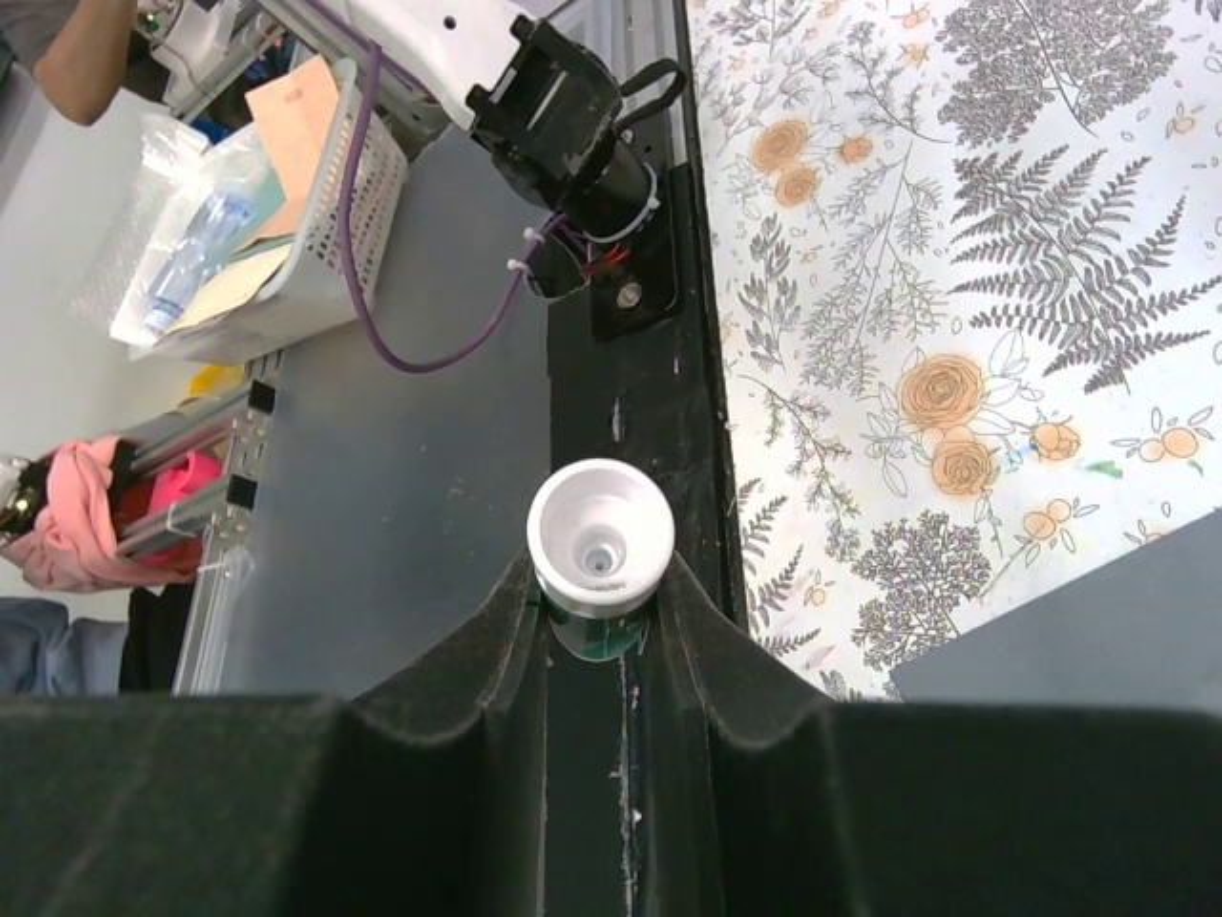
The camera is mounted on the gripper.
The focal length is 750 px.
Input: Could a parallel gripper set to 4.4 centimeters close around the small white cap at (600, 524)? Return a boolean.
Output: true
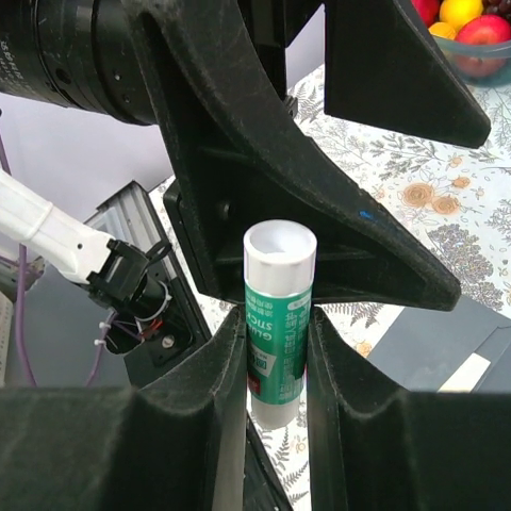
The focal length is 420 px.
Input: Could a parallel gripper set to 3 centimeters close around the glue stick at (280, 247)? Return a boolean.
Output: true
